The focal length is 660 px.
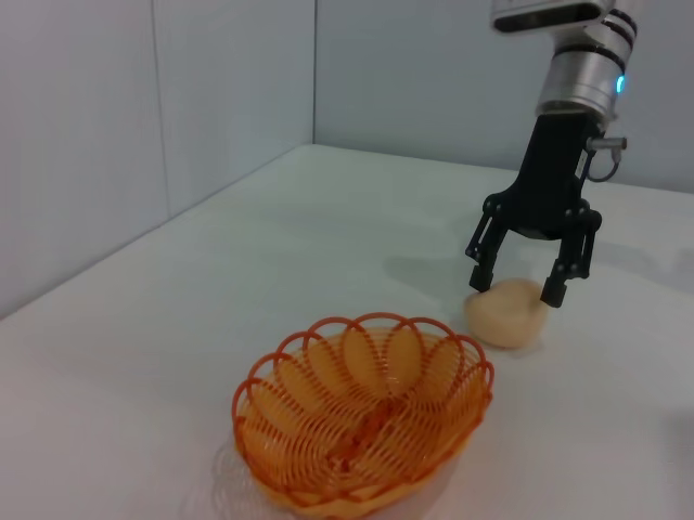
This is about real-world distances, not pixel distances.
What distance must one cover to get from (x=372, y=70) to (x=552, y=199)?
521 millimetres

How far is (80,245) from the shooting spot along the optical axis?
58.5cm

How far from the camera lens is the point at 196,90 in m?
0.696

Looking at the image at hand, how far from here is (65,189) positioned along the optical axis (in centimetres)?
55.0

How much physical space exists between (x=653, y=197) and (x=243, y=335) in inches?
23.76

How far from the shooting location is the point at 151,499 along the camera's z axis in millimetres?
367

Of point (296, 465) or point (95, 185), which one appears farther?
point (95, 185)

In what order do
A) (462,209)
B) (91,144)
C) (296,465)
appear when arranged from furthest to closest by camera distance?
(462,209), (91,144), (296,465)

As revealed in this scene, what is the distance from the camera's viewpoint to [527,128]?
0.907 m

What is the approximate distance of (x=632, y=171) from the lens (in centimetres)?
89.8

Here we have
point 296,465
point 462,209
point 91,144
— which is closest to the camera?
point 296,465

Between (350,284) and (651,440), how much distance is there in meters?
0.275

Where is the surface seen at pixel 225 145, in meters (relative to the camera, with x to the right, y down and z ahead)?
(-0.135, -0.138, 0.777)

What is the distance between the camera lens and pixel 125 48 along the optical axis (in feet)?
1.895

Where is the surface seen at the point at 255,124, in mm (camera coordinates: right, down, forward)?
(-106, -175, 833)

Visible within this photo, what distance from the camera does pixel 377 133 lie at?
0.978 metres

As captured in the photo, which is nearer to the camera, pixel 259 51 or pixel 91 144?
pixel 91 144

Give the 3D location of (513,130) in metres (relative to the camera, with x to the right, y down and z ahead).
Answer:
(0.239, -0.183, 0.914)

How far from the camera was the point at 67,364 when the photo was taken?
1.562ft

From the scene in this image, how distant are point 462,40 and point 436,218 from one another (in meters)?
0.276

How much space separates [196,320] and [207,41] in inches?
12.59

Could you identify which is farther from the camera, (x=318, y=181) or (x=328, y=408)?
(x=318, y=181)

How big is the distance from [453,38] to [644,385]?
563 mm
